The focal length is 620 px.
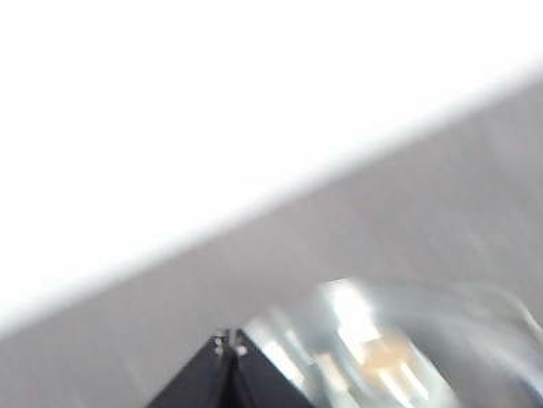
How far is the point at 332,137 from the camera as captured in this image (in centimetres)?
96.8

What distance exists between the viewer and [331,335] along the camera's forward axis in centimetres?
48.7

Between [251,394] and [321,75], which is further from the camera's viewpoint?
[321,75]

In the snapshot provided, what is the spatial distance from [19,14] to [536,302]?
0.615 meters

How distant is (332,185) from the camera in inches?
35.03

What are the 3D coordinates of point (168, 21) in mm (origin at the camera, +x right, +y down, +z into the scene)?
(-124, -220, 756)

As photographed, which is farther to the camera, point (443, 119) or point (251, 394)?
point (443, 119)

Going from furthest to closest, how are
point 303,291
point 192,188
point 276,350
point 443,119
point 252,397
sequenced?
point 443,119, point 192,188, point 303,291, point 276,350, point 252,397

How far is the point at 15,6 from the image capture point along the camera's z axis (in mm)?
659

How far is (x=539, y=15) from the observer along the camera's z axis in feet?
3.548

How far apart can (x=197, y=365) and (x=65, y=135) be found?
27.03 inches

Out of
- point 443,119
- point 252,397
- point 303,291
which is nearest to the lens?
point 252,397

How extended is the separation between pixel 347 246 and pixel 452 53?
428 millimetres

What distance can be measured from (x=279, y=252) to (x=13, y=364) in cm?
34.0

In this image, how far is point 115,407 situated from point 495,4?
828 mm

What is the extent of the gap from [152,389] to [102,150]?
313 millimetres

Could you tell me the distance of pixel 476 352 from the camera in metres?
0.462

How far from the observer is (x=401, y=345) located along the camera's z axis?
0.380 m

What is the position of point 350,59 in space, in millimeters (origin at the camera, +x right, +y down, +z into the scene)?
(114, -208, 924)

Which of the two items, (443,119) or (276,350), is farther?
(443,119)

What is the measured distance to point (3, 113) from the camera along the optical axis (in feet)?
2.288

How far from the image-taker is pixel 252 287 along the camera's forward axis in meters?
0.737

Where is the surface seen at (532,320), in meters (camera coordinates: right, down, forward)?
(0.254, 0.114, 0.628)
